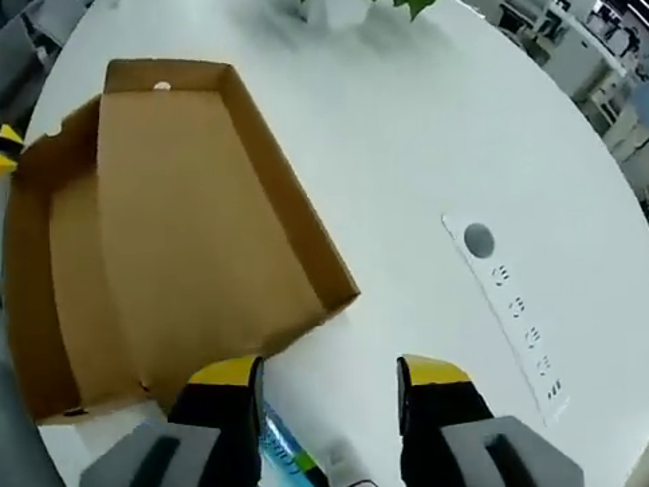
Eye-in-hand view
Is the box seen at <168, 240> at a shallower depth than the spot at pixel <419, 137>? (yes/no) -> yes
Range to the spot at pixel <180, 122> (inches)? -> Somewhere near 9.5 inches.
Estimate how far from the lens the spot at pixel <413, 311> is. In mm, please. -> The camera is 244 millimeters from the spot at pixel <413, 311>.
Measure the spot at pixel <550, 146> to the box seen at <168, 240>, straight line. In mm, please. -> About 552 millimeters apart.
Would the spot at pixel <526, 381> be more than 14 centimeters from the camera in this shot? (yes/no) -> yes
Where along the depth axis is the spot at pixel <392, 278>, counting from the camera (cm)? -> Somewhere near 25.4 centimeters.
